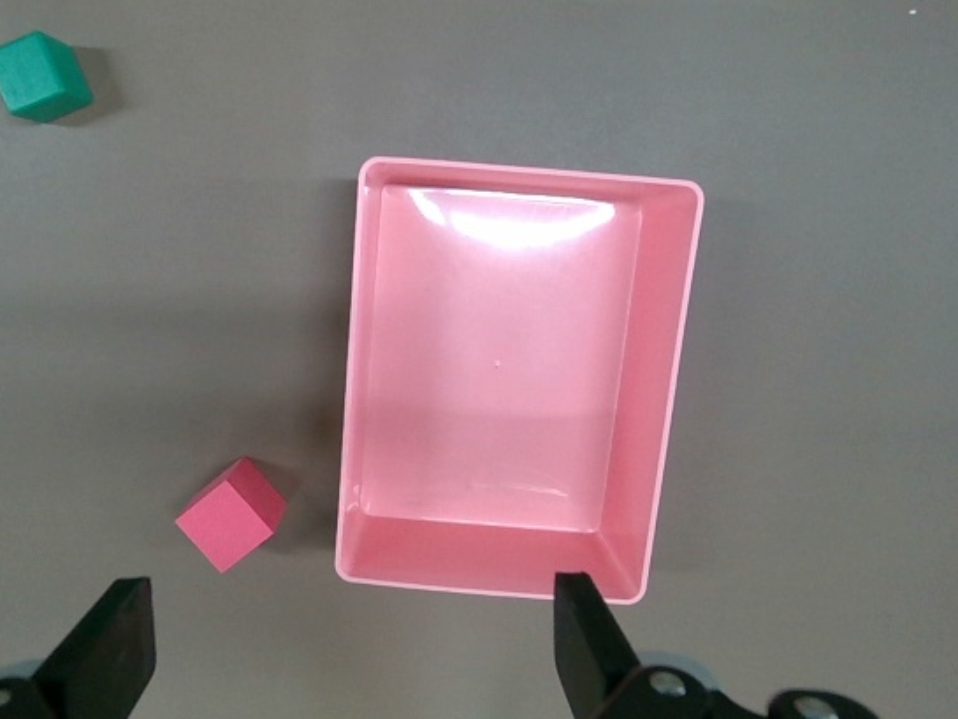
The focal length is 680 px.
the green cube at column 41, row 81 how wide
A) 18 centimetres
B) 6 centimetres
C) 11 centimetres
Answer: B
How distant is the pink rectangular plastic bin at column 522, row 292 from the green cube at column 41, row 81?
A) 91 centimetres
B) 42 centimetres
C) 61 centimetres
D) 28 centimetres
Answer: B
